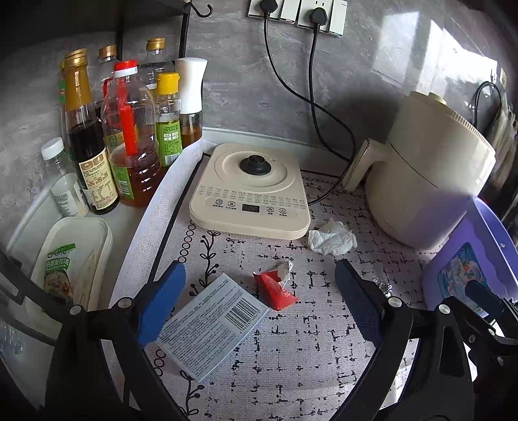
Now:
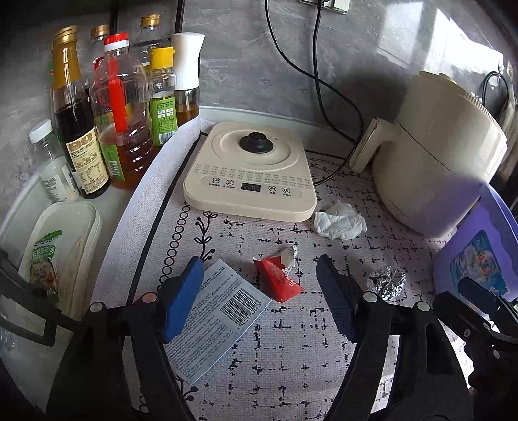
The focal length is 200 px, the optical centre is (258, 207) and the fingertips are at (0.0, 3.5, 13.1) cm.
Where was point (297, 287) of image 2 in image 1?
[292, 298]
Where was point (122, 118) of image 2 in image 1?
[132, 142]
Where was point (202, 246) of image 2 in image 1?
[207, 261]
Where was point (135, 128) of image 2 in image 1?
[144, 151]
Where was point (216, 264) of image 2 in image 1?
[220, 277]
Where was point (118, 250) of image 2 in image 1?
[131, 264]
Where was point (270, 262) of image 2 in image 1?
[267, 276]
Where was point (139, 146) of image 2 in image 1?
[147, 168]
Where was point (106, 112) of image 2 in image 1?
[115, 133]
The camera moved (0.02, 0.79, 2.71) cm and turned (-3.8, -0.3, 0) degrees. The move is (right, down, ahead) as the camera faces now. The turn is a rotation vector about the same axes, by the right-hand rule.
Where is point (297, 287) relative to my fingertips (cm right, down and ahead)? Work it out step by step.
Same point in image 1: (292, 298)
Lens distortion: small
Corrected for the turn = (292, 298) rotated by (3.8, 0.3, 0) degrees = (292, 283)
Shift in x = 292 - 297 = -5 px, too small to triangulate
Depth ≈ 17.1 cm
Right of the camera ≈ 3.6 cm
Down from the camera ≈ 7.4 cm
Offset = (right, down, depth) - fingertips = (3.6, 7.4, 17.1) - (0.0, 3.5, 13.1) = (3.6, 3.9, 4.0) cm
Between the fingers? no
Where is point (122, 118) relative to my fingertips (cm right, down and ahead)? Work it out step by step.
Same point in image 1: (132, 142)
Lens distortion: too large to triangulate
Depth ≈ 17.9 cm
Right of the camera ≈ -16.1 cm
Down from the camera ≈ -10.6 cm
Offset = (right, down, depth) - fingertips = (-16.1, -10.6, 17.9) - (0.0, 3.5, 13.1) = (-16.1, -14.1, 4.8) cm
Between the fingers? no
